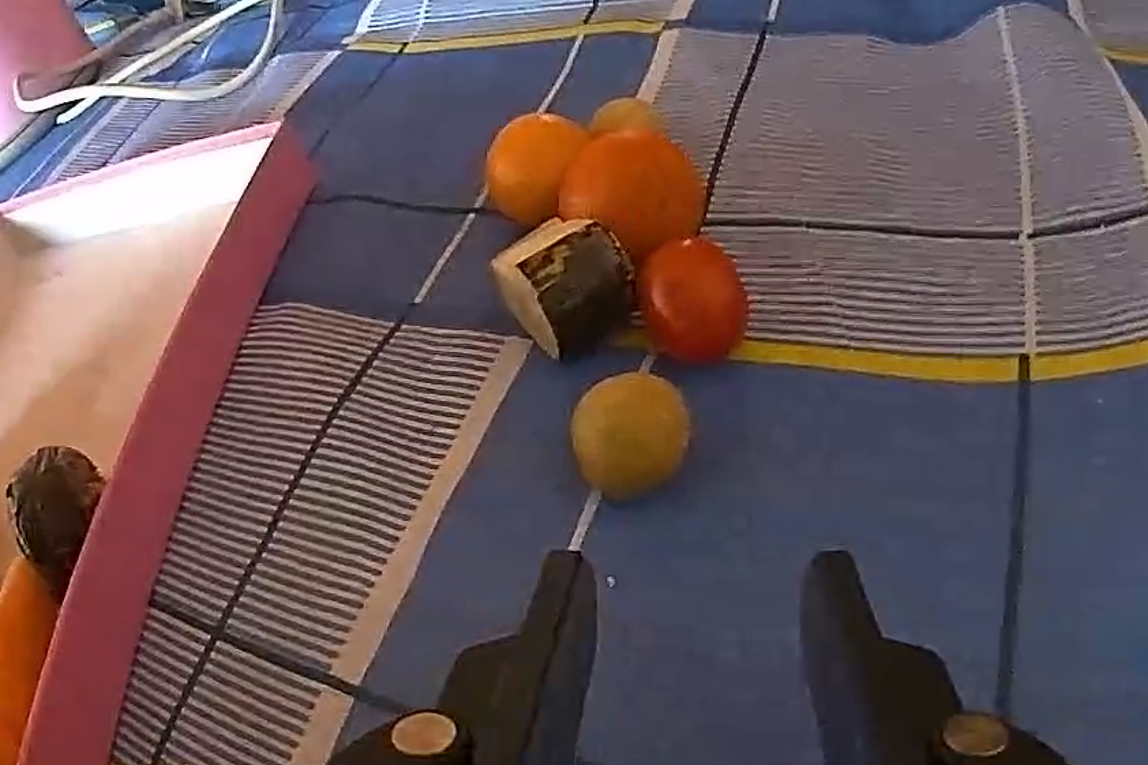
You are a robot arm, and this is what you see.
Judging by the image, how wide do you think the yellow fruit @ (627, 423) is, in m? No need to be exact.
0.03 metres

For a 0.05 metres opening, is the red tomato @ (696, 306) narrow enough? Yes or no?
Yes

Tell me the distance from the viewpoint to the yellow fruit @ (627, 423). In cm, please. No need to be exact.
18 centimetres

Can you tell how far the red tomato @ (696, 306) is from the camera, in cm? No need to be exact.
20 centimetres

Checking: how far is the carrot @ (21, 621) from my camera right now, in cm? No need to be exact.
15 centimetres

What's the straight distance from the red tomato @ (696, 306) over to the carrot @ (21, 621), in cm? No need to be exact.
19 centimetres

